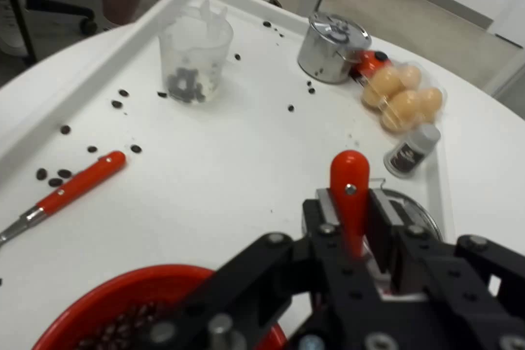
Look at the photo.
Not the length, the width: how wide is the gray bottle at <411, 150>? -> Approximately 3.6cm.
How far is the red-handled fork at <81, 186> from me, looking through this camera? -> Roughly 30.9cm.
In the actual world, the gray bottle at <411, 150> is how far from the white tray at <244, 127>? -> 20.4cm
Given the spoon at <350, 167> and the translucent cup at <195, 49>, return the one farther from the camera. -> It's the translucent cup.
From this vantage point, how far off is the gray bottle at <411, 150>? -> 43.3cm or so.
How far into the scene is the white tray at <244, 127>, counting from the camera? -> Looks like 42.8cm.
